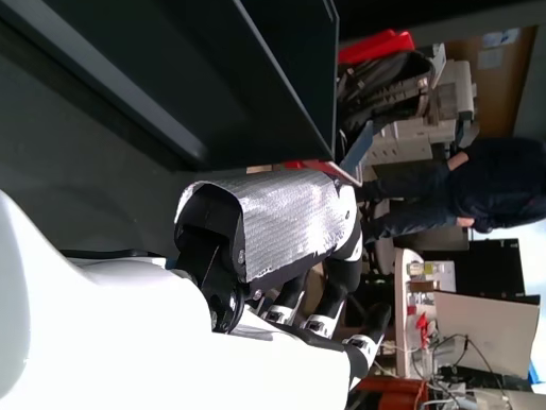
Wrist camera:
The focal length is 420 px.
Operator: what depth is the point at 438,88 at
Robot: Approximately 318 cm
Operator: I need to know which of the person @ 499,189 and the point at 24,6 is farther from the camera.
Robot: The person @ 499,189
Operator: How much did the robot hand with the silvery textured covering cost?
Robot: Can't tell from the photo
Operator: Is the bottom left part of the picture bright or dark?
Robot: Very bright, nearly washed out
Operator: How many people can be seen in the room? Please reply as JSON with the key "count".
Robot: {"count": 1}
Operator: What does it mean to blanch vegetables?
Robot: Boil briefly, then cool in ice water
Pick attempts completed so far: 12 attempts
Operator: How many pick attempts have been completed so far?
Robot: 12 attempts
